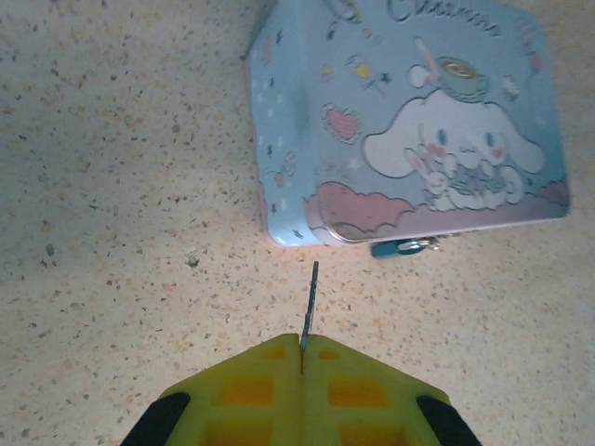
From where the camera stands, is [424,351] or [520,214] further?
[424,351]

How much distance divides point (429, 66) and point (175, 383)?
0.202 m

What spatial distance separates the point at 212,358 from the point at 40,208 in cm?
11.0

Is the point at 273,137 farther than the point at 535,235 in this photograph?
No

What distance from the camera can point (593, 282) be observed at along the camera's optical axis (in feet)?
1.128

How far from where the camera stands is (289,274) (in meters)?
0.213

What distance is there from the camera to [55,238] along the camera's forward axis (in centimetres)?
16.7

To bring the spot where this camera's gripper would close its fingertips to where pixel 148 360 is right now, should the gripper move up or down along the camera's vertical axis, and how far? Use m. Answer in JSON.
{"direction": "down", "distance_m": 0.034}

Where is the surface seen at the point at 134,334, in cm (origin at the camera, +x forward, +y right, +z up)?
(17.5, -7.9, -5.5)

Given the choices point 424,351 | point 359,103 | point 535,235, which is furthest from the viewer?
point 535,235

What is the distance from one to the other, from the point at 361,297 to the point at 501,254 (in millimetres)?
142

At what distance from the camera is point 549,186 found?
0.207 metres

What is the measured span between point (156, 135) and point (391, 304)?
0.178 meters

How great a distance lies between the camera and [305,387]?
66 mm

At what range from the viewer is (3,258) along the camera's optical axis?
6.19 inches

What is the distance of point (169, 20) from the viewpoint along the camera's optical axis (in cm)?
20.2

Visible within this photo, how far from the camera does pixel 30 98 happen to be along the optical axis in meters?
0.169

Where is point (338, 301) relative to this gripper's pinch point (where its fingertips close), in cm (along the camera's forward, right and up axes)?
(13.1, 2.4, -1.5)

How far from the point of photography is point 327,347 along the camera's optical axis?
82 millimetres

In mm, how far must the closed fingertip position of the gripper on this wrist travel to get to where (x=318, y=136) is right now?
86

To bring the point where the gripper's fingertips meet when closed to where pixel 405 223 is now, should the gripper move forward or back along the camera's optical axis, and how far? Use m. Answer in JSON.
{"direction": "forward", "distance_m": 0.065}

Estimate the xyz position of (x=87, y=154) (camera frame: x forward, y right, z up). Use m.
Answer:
(0.177, -0.103, 0.033)

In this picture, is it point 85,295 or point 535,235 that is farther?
point 535,235

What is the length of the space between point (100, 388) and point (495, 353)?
0.878 ft

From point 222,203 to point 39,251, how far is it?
0.088 metres

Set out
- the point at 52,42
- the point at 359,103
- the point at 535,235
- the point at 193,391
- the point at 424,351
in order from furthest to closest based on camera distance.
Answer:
the point at 535,235
the point at 424,351
the point at 52,42
the point at 359,103
the point at 193,391

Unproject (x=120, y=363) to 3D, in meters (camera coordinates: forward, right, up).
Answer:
(0.171, -0.084, -0.067)
